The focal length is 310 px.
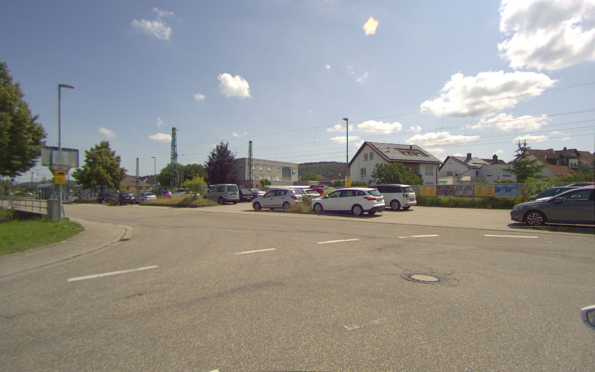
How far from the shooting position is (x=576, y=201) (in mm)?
10803

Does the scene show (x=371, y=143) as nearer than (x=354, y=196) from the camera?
No

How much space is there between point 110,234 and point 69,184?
279 feet

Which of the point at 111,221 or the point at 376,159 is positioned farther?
the point at 376,159

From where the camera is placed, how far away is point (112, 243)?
9160 millimetres

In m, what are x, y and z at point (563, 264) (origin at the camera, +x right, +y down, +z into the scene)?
(5.29, 1.47, 6.13)

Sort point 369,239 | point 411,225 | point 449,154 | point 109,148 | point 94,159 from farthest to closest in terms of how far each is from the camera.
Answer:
point 449,154, point 109,148, point 94,159, point 411,225, point 369,239

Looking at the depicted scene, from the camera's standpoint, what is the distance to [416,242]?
8752mm

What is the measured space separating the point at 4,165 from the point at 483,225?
1225 inches

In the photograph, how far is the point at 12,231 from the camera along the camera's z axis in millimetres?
10181

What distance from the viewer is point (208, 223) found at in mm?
13981

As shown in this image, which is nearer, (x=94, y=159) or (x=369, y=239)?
(x=369, y=239)

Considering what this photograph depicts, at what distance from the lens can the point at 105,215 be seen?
61.0 feet

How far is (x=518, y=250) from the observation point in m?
7.46

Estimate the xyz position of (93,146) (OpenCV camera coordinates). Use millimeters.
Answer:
(-33736, -6531, 49985)

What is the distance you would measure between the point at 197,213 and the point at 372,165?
3624 centimetres

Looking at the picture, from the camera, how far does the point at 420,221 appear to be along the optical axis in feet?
42.7

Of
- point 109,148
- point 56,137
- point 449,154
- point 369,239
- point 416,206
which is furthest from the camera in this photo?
point 449,154

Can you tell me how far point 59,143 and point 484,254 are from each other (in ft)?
58.0

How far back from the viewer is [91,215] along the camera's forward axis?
1856 cm

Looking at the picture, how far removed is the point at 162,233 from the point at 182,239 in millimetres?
1777

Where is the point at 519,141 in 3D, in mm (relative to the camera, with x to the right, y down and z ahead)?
(33223, -6852, 46127)

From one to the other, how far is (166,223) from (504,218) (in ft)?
49.5
